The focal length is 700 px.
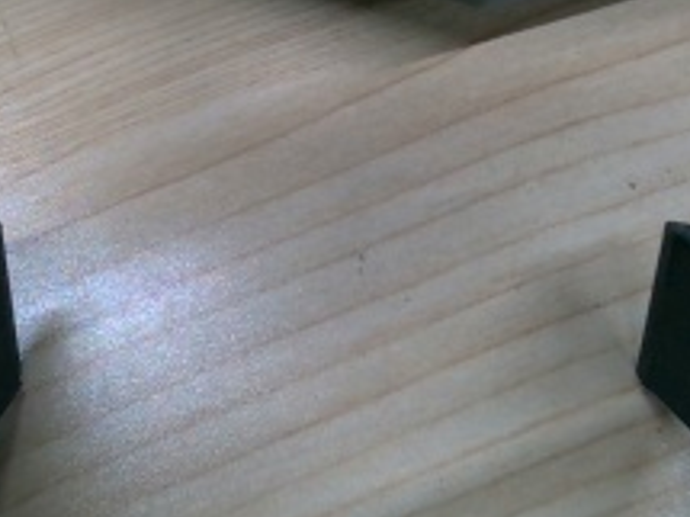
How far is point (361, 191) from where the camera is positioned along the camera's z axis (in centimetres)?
11.4

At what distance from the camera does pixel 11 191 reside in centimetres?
10.7

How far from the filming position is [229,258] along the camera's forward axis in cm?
10.6

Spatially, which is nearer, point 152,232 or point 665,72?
point 152,232

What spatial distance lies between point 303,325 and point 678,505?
55mm

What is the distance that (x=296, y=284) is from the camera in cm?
10.6

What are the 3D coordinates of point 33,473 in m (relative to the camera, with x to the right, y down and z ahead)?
(-0.042, 0.029, 0.091)

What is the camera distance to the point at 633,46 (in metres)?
0.13

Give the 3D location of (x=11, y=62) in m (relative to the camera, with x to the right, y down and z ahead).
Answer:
(-0.059, -0.035, 0.116)

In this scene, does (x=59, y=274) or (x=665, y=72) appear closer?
(x=59, y=274)

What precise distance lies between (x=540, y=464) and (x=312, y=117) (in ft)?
0.21

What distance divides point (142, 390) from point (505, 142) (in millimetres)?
71

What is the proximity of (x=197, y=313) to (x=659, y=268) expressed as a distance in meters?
0.06

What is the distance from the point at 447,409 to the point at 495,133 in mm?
48

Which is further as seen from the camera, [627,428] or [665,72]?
[665,72]

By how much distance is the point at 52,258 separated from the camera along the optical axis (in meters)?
0.10

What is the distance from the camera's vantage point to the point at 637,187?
11.9 centimetres

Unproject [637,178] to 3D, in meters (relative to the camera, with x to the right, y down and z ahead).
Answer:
(0.047, -0.013, 0.120)

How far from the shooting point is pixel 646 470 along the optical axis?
0.10 metres

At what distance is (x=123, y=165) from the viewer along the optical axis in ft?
0.36
